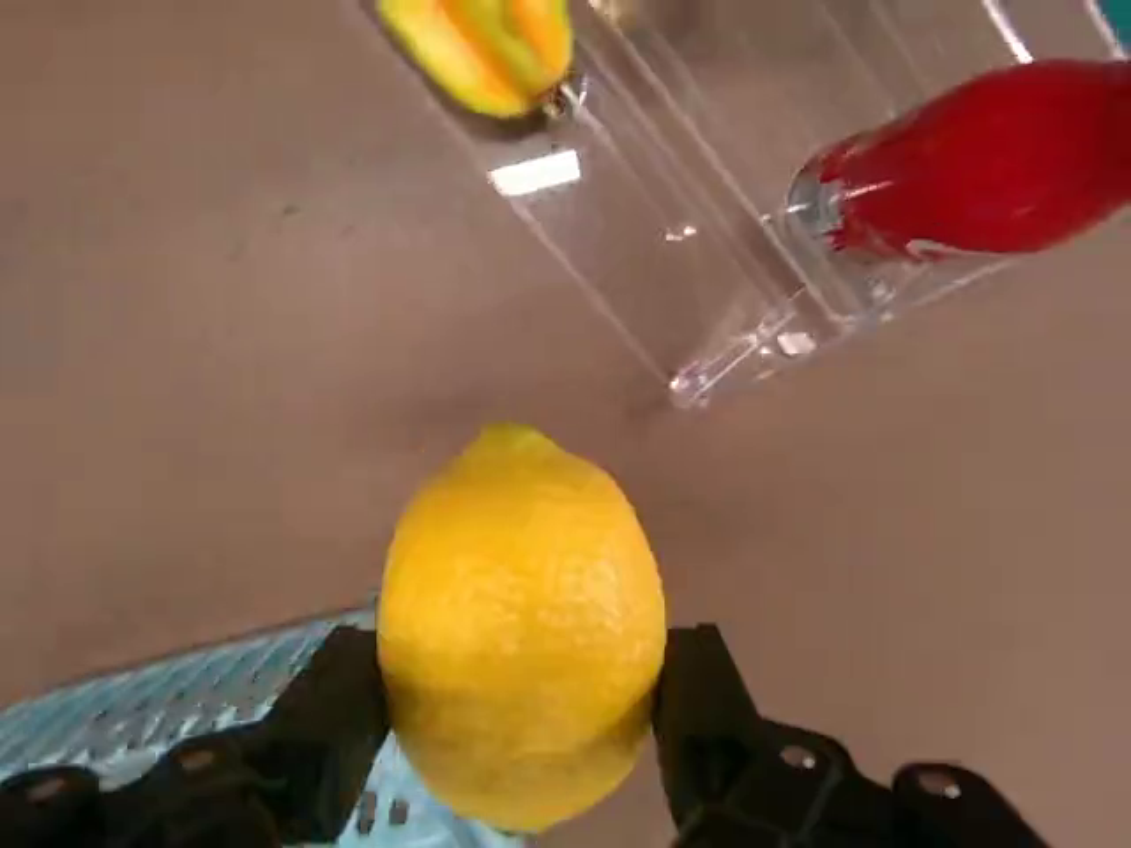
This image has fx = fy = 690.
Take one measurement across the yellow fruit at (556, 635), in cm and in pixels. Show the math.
True span ≈ 5.1 cm
Opposite edges: (380, 603), (662, 655)
Apparent span = √((662 - 380)² + (655 - 603)²) = 287 px
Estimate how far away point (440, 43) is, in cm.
29.8
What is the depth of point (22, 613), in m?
0.380
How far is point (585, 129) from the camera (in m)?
0.356
